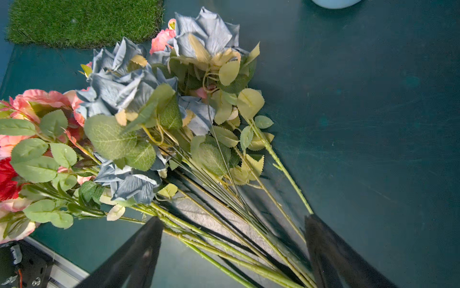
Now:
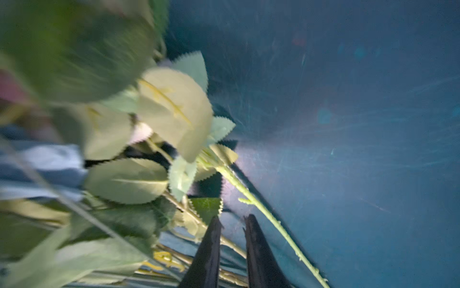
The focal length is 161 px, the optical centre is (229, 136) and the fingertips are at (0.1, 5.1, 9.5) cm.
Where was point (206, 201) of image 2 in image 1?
[255, 160]
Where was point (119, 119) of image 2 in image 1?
[228, 107]
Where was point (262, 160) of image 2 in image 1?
[287, 144]
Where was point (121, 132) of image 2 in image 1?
[227, 112]
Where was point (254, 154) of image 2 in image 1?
[283, 140]
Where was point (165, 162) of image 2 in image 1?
[238, 132]
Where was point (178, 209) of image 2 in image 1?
[239, 160]
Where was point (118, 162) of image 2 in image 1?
[220, 128]
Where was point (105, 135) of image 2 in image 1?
[223, 111]
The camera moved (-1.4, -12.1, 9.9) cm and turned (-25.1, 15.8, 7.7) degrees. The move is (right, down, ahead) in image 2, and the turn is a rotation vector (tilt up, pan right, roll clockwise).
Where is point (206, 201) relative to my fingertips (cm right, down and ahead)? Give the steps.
In image 1: (255, 160)
Lens distortion: small
Without the rotation = (255, 160) rotated by (25.1, -15.8, -7.7) degrees = (208, 87)
Parallax in y = 87 - 201 = -114 px
Pixels from centre = 87 - 136 = -49 px
Depth = (focal length × move down - pixels from centre × move ahead) / parallax = (161 × (-12.1) - (-49) × 9.9) / (-114) = (-1948.1 - (-485.1)) / (-114) = -1463 / (-114) = 12.8 cm
Right of the camera ≈ -1.8 cm
Down from the camera ≈ 4.8 cm
From the fingertips = (right, down, depth) - fingertips = (-1.8, 4.8, 12.8) - (0.1, 5.1, 9.5) = (-1.9, -0.3, 3.3) cm
Between the fingers? no
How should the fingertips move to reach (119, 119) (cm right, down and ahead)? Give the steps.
In image 1: (228, 107)
Lens distortion: small
Without the rotation = (228, 107) rotated by (25.1, -15.8, -7.7) degrees = (166, 22)
Parallax in y = 22 - 119 = -97 px
Pixels from centre = 22 - 136 = -114 px
Depth = (focal length × move down - pixels from centre × move ahead) / parallax = (161 × (-12.1) - (-114) × 9.9) / (-97) = (-1948.1 - (-1128.6)) / (-97) = -819.5 / (-97) = 8.4 cm
Right of the camera = (x - centre x) × depth / focal length = (119 - 229) × 8.4 / 161 = -5.7 cm
Down from the camera = (y - centre y) × depth / focal length = (119 - 136) × 8.4 / 161 = -0.9 cm
From the fingertips = (right, down, depth) - fingertips = (-5.7, -0.9, 8.4) - (0.1, 5.1, 9.5) = (-5.8, -6.0, -1.1) cm
Between the fingers? no
